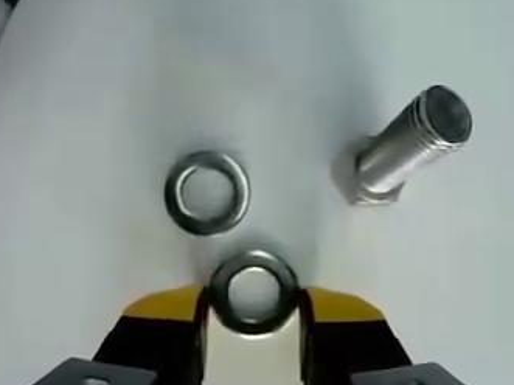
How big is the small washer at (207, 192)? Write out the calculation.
Physical size ≈ 3.6 cm
Edges: (207, 151), (207, 235)
Size in pixels = 235 − 151 = 84 px
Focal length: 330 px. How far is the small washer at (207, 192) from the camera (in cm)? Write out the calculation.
Depth = focal length × physical size ÷ size in pixels = 330 × 3.6 ÷ 84 = 14.1 cm
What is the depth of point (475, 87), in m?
0.153
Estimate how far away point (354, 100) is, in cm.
15.0
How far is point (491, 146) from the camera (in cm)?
14.1
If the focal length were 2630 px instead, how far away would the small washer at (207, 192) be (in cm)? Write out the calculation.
Depth = focal length × physical size ÷ size in pixels = 2630 × 3.6 ÷ 84 = 112.7 cm
